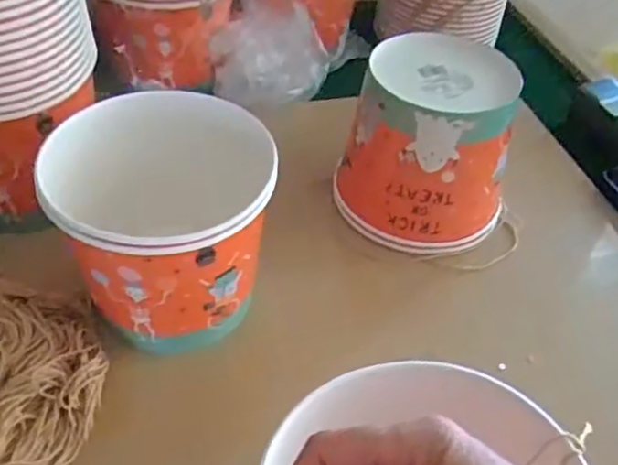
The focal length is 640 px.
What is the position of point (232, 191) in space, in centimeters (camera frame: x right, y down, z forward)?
(-5.5, -2.9, 46.0)

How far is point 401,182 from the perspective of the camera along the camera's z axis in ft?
1.804

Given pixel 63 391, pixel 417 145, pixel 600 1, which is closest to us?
pixel 63 391

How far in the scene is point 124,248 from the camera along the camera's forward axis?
0.404 m

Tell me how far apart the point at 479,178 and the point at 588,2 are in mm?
871

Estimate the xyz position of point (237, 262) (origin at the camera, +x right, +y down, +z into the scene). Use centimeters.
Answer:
(-5.0, 2.1, 44.7)

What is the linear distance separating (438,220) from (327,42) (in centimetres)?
32.8

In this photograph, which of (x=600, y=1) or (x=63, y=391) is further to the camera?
(x=600, y=1)

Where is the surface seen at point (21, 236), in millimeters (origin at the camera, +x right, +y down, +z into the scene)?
(-257, 4, 570)

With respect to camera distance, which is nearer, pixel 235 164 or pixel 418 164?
pixel 235 164

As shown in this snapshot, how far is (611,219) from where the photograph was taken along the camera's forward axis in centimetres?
64.0

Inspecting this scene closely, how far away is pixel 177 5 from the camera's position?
65.7cm

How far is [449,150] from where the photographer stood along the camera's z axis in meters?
0.523

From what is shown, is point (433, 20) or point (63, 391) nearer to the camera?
point (63, 391)

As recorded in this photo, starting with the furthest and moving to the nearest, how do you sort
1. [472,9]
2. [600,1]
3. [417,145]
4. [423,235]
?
[600,1]
[472,9]
[423,235]
[417,145]

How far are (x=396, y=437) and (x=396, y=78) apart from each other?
1.210 feet

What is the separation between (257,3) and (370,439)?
589mm

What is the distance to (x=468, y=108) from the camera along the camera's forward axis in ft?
1.716

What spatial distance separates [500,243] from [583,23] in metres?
0.851

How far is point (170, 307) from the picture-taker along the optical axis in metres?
0.447

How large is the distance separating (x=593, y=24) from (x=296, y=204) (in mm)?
885

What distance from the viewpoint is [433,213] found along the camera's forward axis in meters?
0.563

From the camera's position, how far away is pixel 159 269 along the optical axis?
1.350ft
